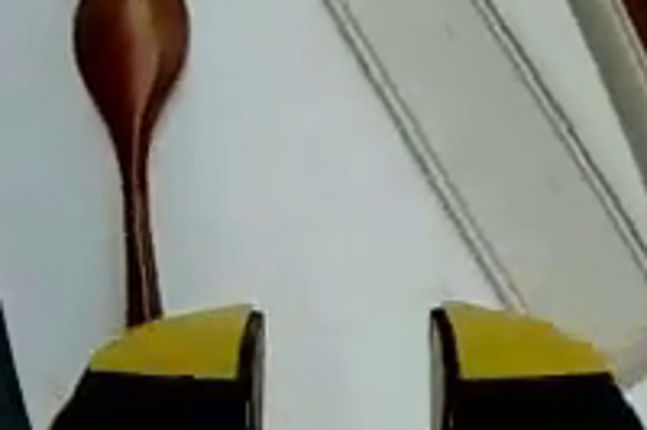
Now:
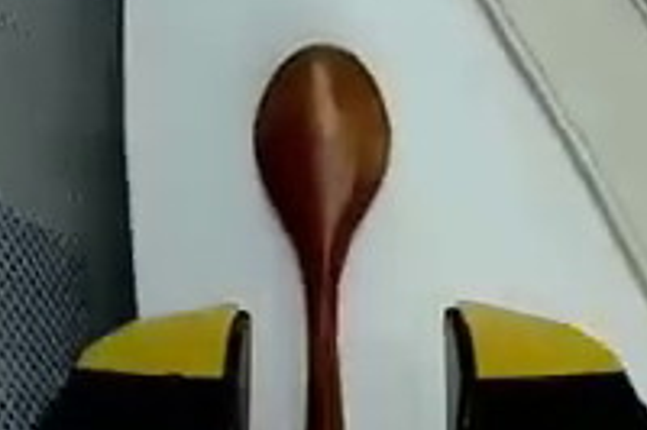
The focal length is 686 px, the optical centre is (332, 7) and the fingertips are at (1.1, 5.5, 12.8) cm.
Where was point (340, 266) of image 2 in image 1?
[147, 147]
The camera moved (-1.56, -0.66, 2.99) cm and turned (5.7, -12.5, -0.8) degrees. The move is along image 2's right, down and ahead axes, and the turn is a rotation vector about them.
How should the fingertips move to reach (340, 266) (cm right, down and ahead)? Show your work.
In image 1: (147, 147)
Lens distortion: too large to triangulate
Depth ≈ 18.1 cm
Right of the camera ≈ 0.2 cm
Down from the camera ≈ 7.2 cm
Offset = (right, down, depth) - fingertips = (0.2, 7.2, 18.1) - (1.1, 5.5, 12.8) = (-0.9, 1.7, 5.3) cm
Would closing now pinch that exact spot? no
